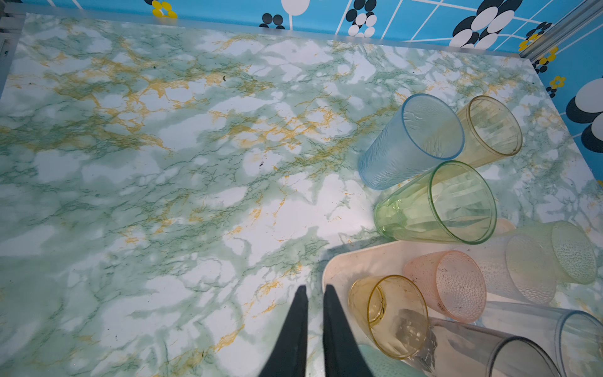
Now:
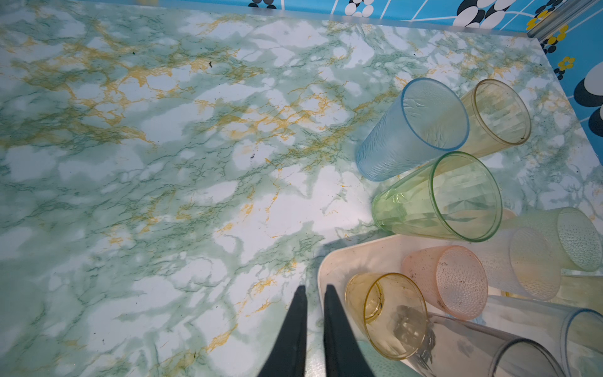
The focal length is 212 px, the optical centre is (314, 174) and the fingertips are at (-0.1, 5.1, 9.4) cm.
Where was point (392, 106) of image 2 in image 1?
[393, 119]
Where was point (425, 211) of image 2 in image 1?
[424, 215]
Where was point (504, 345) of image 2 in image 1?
[500, 342]
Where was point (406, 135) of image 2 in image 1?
[406, 146]
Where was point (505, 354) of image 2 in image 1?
[501, 350]
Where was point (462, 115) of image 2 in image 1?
[458, 128]
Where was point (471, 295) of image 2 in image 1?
[470, 299]
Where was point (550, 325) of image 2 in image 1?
[545, 326]
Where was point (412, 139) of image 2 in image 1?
[412, 149]
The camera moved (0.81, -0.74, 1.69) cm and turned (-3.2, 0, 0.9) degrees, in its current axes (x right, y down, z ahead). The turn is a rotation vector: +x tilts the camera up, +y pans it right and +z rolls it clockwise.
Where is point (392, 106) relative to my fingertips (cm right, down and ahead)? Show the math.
Match in image 1: (393, 119)
Lens distortion: small
Without the rotation = (393, 119) rotated by (3.2, 0, -0.9) degrees = (393, 105)
Shift in x = 393 - 392 = 1 px, too small to triangulate
Depth by eye ≈ 23.9 cm
Right of the camera ≈ 8.7 cm
Down from the camera ≈ -7.2 cm
Offset = (right, down, depth) - fingertips = (8.7, -7.2, 23.9) - (-0.1, 5.1, 9.4) = (8.8, -12.3, 14.5) cm
Would closing now pinch that exact spot? no
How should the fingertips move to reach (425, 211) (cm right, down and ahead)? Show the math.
Match in image 1: (424, 215)
Lens distortion: small
Without the rotation = (424, 215) rotated by (3.2, 0, -0.9) degrees = (424, 201)
Shift in y = 201 - 211 = -10 px
Pixels from centre = 201 - 174 = 27 px
Depth = (focal length * move down - pixels from centre * move ahead) / shift = (212 * (-0.74) - 27 * 1.69) / (-10) = (-156.88 - 45.63) / (-10) = -202.51 / (-10) = 20.3 cm
Right of the camera ≈ 10.6 cm
Down from the camera ≈ 3.3 cm
Offset = (right, down, depth) - fingertips = (10.6, 3.3, 20.3) - (-0.1, 5.1, 9.4) = (10.7, -1.8, 10.9) cm
Would closing now pinch that exact spot? no
